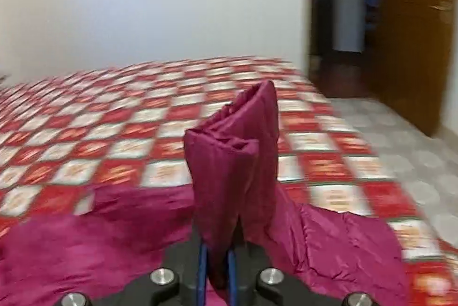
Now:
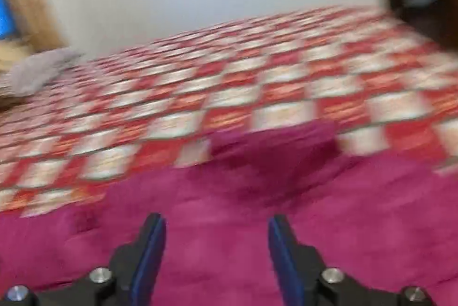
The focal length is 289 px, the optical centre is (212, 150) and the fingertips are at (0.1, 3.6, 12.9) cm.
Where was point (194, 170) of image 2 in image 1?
[81, 219]
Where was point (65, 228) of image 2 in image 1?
out of view
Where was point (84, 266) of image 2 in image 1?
out of view
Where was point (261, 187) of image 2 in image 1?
[131, 241]
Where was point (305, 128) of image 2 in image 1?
[173, 192]
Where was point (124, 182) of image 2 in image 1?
[25, 222]
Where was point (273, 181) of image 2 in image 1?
[140, 237]
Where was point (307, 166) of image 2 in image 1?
[171, 226]
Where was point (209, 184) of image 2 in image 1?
[93, 232]
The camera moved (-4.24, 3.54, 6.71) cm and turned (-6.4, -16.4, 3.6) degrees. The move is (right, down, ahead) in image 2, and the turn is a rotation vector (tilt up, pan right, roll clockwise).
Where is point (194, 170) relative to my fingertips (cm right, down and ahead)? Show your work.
Same point in image 1: (81, 219)
Lens distortion: too large to triangulate
Depth by eye: about 34.8 cm
Right of the camera = (x - centre x) * depth / focal length = (194 - 212) * 34.8 / 289 = -2.2 cm
Down from the camera = (y - centre y) * depth / focal length = (170 - 150) * 34.8 / 289 = 2.4 cm
Offset = (right, down, depth) - fingertips = (-2.2, 2.4, 34.8) - (0.1, 3.6, 12.9) = (-2.3, -1.2, 21.9) cm
Is that point where the fingertips would close? no
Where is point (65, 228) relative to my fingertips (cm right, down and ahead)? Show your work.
Same point in image 1: out of view, so can't triangulate
Depth by eye: about 29.9 cm
Right of the camera: about -17.2 cm
Down from the camera: about 9.2 cm
Offset = (right, down, depth) - fingertips = (-17.2, 9.2, 29.9) - (0.1, 3.6, 12.9) = (-17.3, 5.6, 17.0) cm
Is that point where the fingertips would close? no
